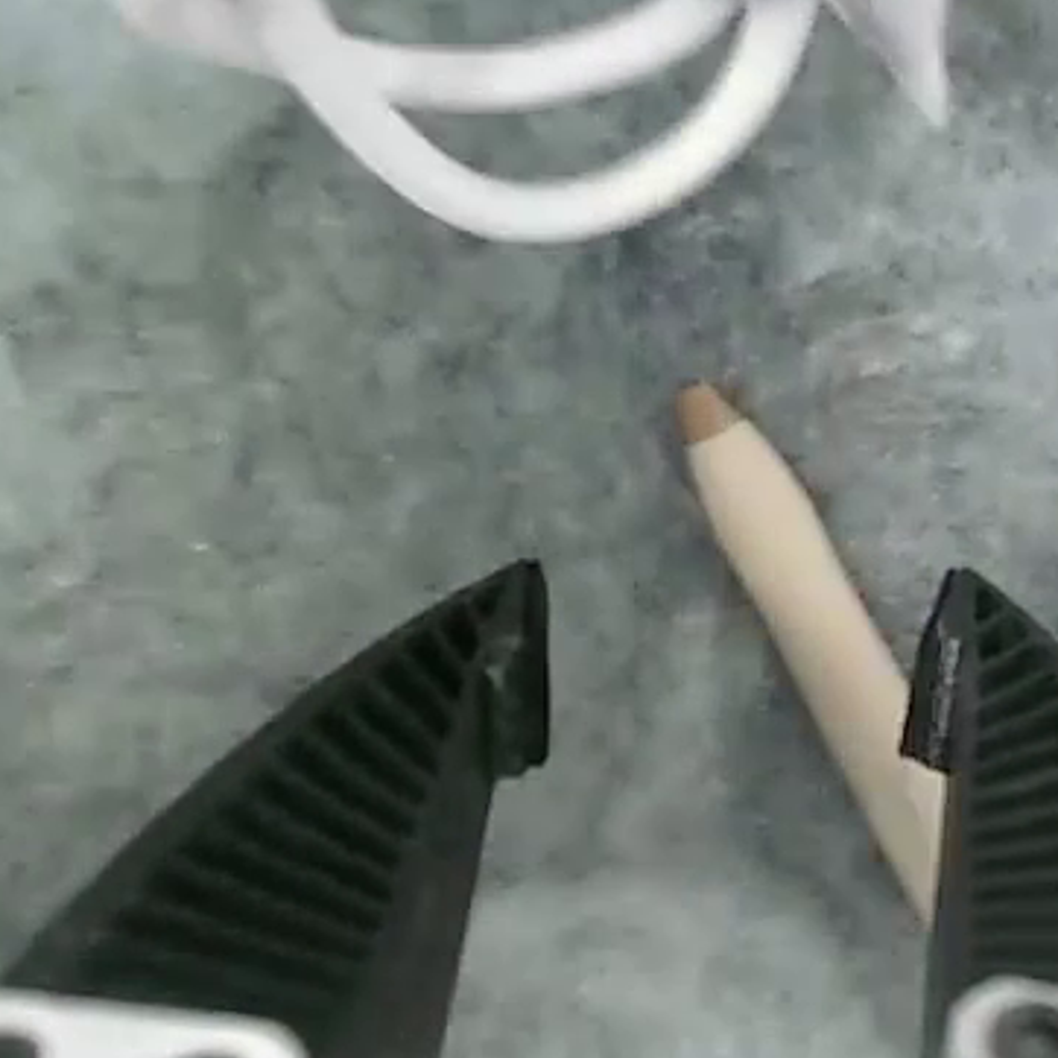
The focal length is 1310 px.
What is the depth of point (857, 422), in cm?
15.4
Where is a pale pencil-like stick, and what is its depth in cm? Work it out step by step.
Location: (790, 562)
Edge pixels: (785, 665), (870, 620)
Apparent span = √((870 − 785)² + (665 − 620)²) = 96 px
Physical span ≈ 1.1 cm
Depth = focal length × physical span ÷ apparent span = 1310 × 1.1 ÷ 96 = 15.0 cm
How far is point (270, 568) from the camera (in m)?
0.153
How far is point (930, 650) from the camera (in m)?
0.119
